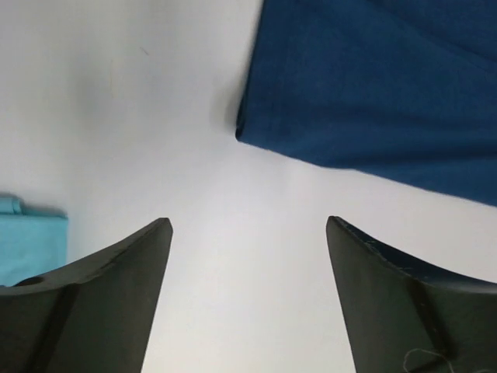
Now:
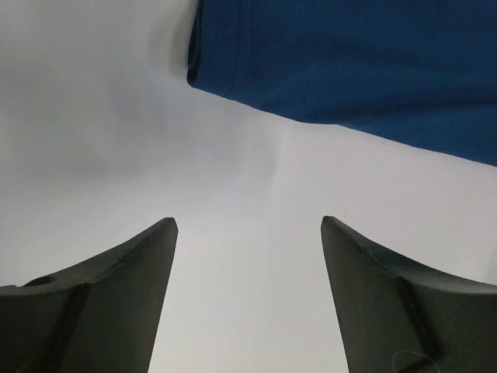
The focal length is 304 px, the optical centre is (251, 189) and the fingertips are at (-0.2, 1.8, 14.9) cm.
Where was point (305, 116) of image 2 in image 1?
[325, 162]
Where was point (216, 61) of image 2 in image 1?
[256, 122]
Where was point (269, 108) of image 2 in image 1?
[296, 155]
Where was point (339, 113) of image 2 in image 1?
[354, 160]
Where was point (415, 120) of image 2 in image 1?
[424, 167]
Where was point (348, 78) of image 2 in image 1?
[361, 134]
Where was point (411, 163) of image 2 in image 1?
[423, 204]
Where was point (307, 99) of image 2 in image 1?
[327, 149]
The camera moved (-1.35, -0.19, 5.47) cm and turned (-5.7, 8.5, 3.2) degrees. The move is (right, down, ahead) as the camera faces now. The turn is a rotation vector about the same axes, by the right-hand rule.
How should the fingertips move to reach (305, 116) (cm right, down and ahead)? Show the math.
Match in image 1: (325, 162)
Lens distortion: small
Without the rotation = (325, 162) rotated by (5.7, -8.5, -3.2) degrees = (277, 129)
Parallax in x = 277 - 305 = -28 px
Pixels from centre = 277 - 251 = 26 px
Depth = (focal length * move right - pixels from centre * move ahead) / parallax = (304 * (-1.35) - 26 * 5.47) / (-28) = (-410.4 - 142.22) / (-28) = -552.62 / (-28) = 19.7 cm
Right of the camera = (x - centre x) * depth / focal length = (305 - 251) * 19.7 / 304 = 3.5 cm
Down from the camera = (y - centre y) * depth / focal length = (116 - 189) * 19.7 / 304 = -4.7 cm
Offset = (right, down, depth) - fingertips = (3.5, -4.7, 19.7) - (-0.2, 1.8, 14.9) = (3.7, -6.5, 4.8) cm
Between the fingers? no
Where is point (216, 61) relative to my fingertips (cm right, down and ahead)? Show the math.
Match in image 1: (256, 122)
Lens distortion: small
Without the rotation = (256, 122) rotated by (5.7, -8.5, -3.2) degrees = (205, 90)
Parallax in y = 90 - 61 = 29 px
Pixels from centre = 90 - 189 = -99 px
Depth = (focal length * move down - pixels from centre * move ahead) / parallax = (304 * (-0.19) - (-99) * 5.47) / 29 = (-57.76 - (-541.53)) / 29 = 483.77 / 29 = 16.7 cm
Right of the camera = (x - centre x) * depth / focal length = (216 - 251) * 16.7 / 304 = -1.9 cm
Down from the camera = (y - centre y) * depth / focal length = (61 - 189) * 16.7 / 304 = -7.0 cm
Offset = (right, down, depth) - fingertips = (-1.9, -7.0, 16.7) - (-0.2, 1.8, 14.9) = (-1.7, -8.8, 1.8) cm
Between the fingers? no
